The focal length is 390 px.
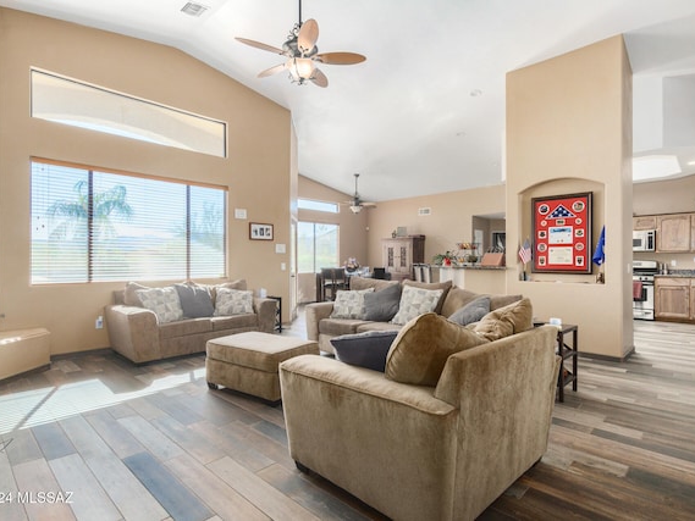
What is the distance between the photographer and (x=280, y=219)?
6916 mm

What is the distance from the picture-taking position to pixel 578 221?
479 cm

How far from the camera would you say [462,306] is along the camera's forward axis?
396cm

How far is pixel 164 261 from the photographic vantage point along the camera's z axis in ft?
18.6

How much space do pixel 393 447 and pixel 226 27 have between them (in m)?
5.38

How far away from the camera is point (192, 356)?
478 centimetres

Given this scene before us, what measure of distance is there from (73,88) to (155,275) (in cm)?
253

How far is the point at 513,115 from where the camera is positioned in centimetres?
518

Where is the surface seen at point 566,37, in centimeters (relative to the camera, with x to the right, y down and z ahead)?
(256, -261, 443)

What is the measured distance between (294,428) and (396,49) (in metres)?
4.60

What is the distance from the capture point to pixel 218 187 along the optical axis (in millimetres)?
6160

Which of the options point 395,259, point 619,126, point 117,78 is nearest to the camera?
point 619,126

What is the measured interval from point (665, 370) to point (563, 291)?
4.23 ft

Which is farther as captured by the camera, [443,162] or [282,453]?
[443,162]

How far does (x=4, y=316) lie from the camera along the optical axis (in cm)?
435

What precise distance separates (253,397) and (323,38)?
4.26 m

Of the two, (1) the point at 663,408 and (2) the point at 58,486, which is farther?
(1) the point at 663,408

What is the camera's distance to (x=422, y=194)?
11009mm

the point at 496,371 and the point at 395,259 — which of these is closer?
the point at 496,371

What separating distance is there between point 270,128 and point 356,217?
18.8 ft

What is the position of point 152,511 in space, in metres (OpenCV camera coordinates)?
(-0.92, 1.19, 1.85)

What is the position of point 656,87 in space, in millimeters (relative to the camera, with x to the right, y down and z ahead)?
(4258, -2387, 5178)

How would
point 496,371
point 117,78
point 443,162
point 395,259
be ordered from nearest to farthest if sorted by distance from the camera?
point 496,371, point 117,78, point 443,162, point 395,259
